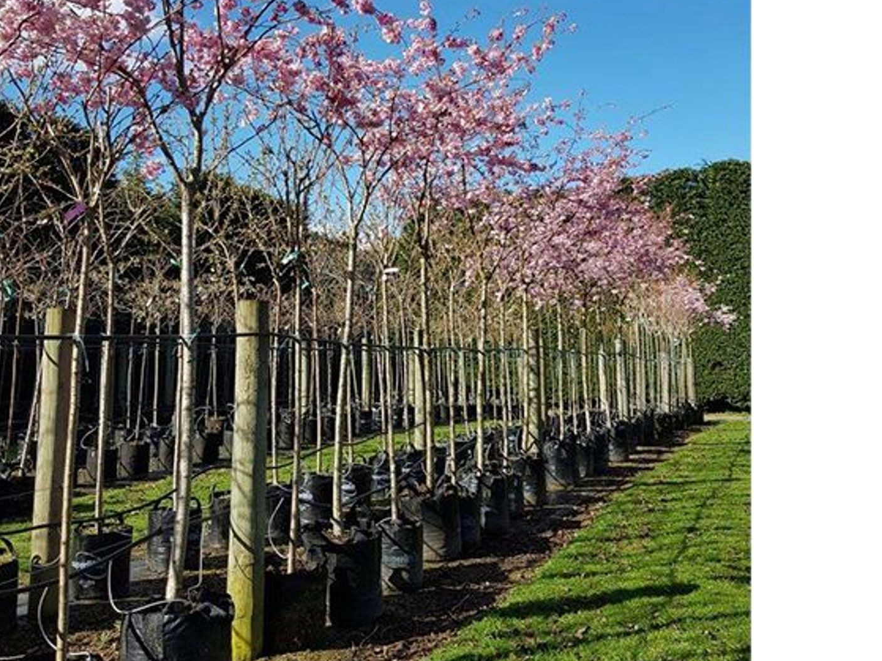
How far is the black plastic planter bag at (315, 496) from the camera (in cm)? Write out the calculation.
Edge pixels: (315, 472), (315, 523)
Actual size ≈ 29.8 cm
Apparent size = 523 − 472 = 51 px
Focal length ≈ 870 px
Depth = focal length × actual size / apparent size = 870 × 29.8 / 51 = 508.4 cm
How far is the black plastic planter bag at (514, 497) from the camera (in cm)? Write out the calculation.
Edge pixels: (513, 471), (517, 517)
Actual size ≈ 31.6 cm
Apparent size = √((517 − 513)² + (517 − 471)²) = 46 px
Depth = focal length × actual size / apparent size = 870 × 31.6 / 46 = 597.7 cm
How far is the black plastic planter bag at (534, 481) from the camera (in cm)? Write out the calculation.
Edge pixels: (531, 455), (536, 508)
Actual size ≈ 39.6 cm
Apparent size = √((536 − 531)² + (508 − 455)²) = 53 px
Depth = focal length × actual size / apparent size = 870 × 39.6 / 53 = 650.0 cm
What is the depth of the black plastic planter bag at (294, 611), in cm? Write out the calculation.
Edge pixels: (296, 570), (295, 652)
Actual size ≈ 29.6 cm
Apparent size = √((296 − 295)² + (652 − 570)²) = 82 px
Depth = focal length × actual size / apparent size = 870 × 29.6 / 82 = 314.0 cm
